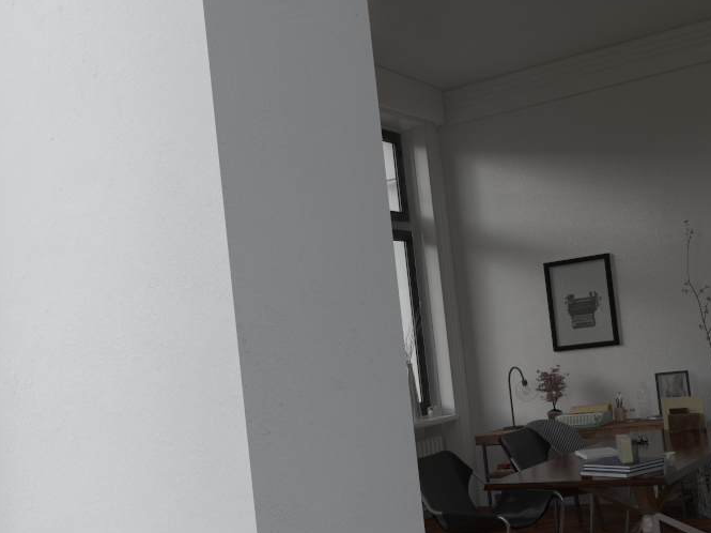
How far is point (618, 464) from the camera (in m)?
4.92
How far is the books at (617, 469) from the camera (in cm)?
493.0
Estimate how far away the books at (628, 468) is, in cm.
493.2
